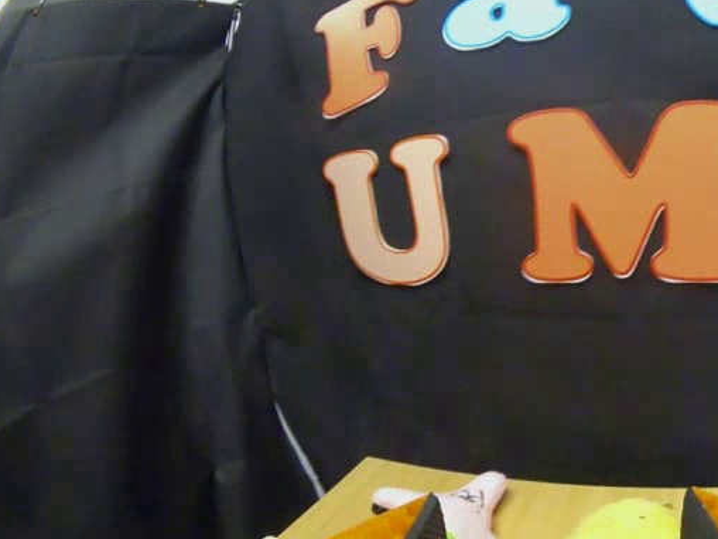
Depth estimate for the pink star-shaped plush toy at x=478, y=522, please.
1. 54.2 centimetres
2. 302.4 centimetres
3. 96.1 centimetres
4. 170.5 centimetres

1. 54.2 centimetres

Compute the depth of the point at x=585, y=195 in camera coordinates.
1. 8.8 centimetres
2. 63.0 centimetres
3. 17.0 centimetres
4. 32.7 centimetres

2. 63.0 centimetres

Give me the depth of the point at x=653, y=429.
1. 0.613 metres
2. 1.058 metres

1. 0.613 metres

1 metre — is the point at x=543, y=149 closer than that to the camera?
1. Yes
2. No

1. Yes

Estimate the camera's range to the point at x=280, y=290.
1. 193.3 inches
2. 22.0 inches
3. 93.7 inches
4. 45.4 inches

4. 45.4 inches

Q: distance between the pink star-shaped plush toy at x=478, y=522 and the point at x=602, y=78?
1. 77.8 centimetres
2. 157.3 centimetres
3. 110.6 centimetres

1. 77.8 centimetres

